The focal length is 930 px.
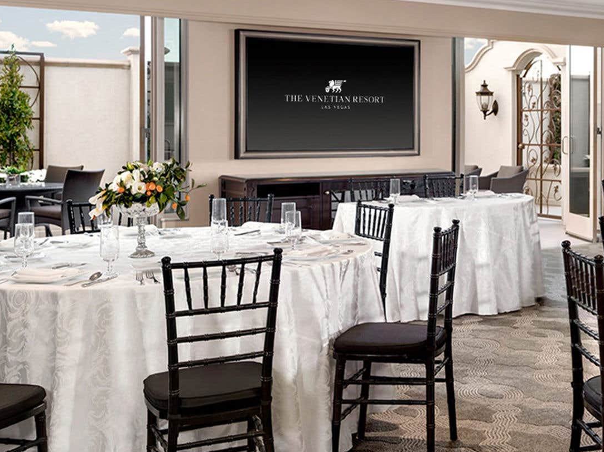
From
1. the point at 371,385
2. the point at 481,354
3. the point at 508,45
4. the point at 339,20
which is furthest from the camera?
the point at 508,45

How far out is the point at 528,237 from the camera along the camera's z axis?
642cm

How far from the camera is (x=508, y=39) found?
877cm

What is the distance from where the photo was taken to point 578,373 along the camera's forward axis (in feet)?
10.1

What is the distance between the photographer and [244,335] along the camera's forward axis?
3118 millimetres

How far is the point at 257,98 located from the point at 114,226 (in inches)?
197

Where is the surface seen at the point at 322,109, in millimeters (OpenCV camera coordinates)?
(202, -1130, 9008)

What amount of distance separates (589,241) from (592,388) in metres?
7.69

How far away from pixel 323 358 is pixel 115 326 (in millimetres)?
774

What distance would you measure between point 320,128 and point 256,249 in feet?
16.8

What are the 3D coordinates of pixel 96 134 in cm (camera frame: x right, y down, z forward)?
(-302, -135, 1417)

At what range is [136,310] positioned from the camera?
3.30 metres

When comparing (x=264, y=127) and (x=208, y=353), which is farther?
(x=264, y=127)

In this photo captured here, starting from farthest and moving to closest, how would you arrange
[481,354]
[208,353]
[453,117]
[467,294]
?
[453,117] > [467,294] > [481,354] > [208,353]

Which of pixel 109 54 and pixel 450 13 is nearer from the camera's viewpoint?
pixel 450 13

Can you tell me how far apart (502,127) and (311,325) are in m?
11.0

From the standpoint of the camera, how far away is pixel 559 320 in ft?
19.8

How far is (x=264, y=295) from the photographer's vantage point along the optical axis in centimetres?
348

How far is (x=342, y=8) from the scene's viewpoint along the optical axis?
809cm

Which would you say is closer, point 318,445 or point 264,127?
point 318,445

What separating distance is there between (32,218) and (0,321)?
0.73 meters

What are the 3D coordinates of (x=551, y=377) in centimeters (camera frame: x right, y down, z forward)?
(129, 79, 470)

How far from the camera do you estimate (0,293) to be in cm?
330
